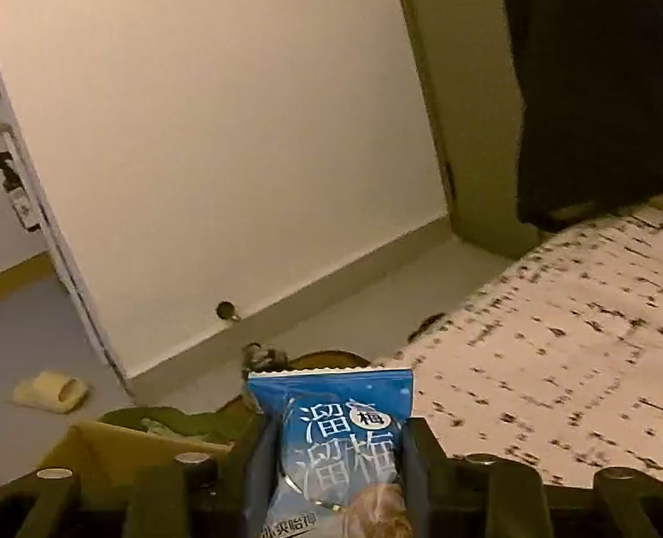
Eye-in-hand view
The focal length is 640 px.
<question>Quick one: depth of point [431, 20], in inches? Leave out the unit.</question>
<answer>54.3</answer>
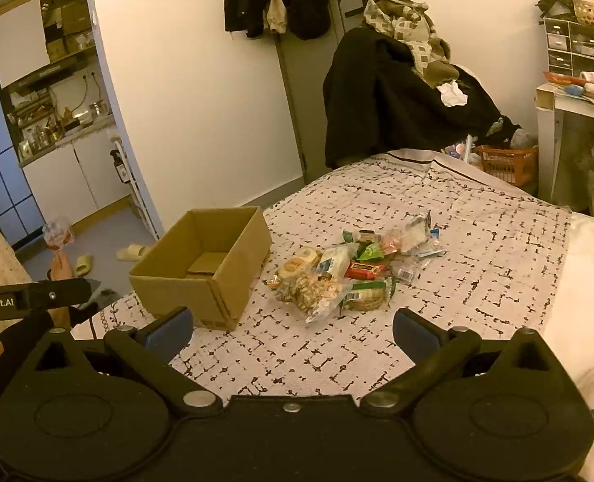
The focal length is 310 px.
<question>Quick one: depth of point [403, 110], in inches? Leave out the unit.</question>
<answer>26.0</answer>
